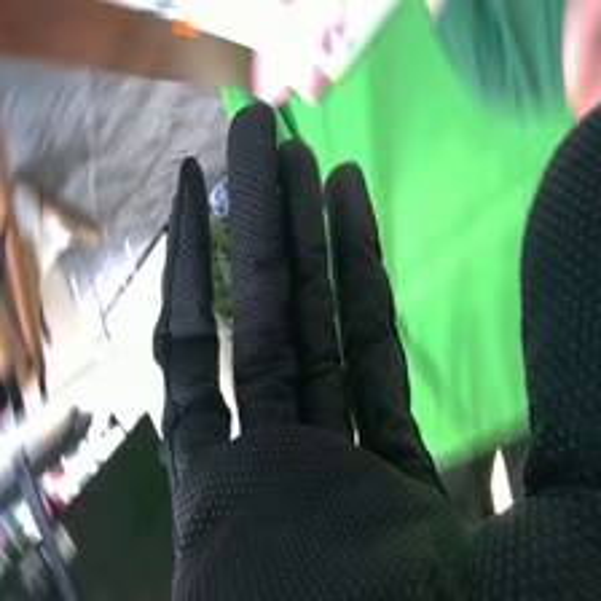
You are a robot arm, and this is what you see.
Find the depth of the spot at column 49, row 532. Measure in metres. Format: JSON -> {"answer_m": 0.540}
